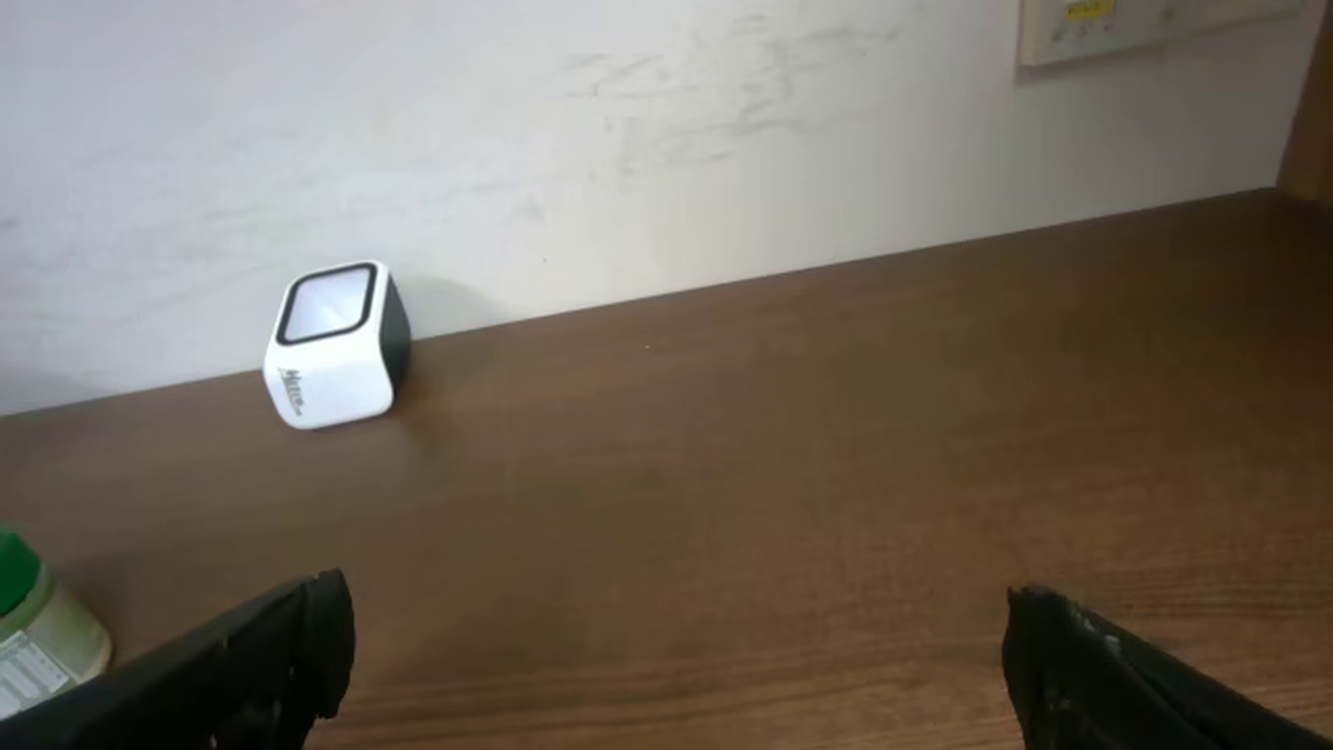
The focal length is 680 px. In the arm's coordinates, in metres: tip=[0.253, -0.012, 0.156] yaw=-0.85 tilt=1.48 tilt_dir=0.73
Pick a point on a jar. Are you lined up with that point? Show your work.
Jar: at (53, 634)
Where the gripper would land, going straight down: below the image
Gap right in the image: about -0.312 m
Gap up in the image: about 0.144 m
Image right, in the arm's axes = (cos(yaw), sin(yaw)) = (cos(-0.85), sin(-0.85)) = (0.660, -0.751)
Image up, in the arm's axes = (-sin(yaw), cos(yaw)) = (0.751, 0.660)
Move = gap right * image right + gap up * image up = -0.312 * (0.660, -0.751) + 0.144 * (0.751, 0.660) = (-0.098, 0.329) m
New position = tip + move = (0.253, -0.012) + (-0.098, 0.329) = (0.155, 0.317) m
Length of the move = sqrt((-0.098)^2 + 0.329^2) = 0.343 m
Lined up (within 0.02 m)? 0.343 >= 0.02, so no
